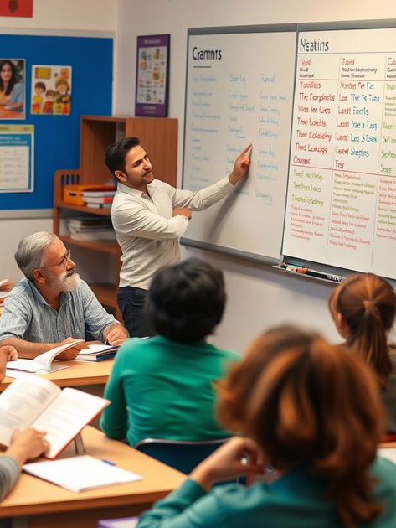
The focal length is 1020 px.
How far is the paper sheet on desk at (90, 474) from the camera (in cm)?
259.2
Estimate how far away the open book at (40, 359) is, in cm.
376.8
